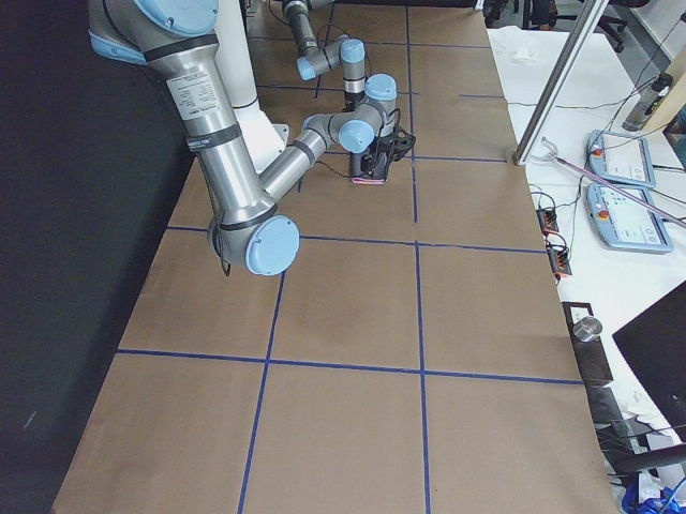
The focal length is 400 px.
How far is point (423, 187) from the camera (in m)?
1.381
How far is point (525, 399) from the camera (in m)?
0.965
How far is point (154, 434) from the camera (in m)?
0.922
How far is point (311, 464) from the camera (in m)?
0.889
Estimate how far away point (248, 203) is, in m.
0.724
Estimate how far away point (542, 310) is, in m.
1.106
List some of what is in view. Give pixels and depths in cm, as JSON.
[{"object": "crumpled white tissue", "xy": [522, 57], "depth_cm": 203.7}, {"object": "aluminium frame post", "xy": [585, 16], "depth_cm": 102.0}, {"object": "black monitor", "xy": [652, 345], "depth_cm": 89.0}, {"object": "small metal cup", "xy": [586, 329], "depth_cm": 107.8}, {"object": "reacher grabber stick", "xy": [553, 155], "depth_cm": 159.5}, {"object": "orange black connector box", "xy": [547, 217], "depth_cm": 137.8}]
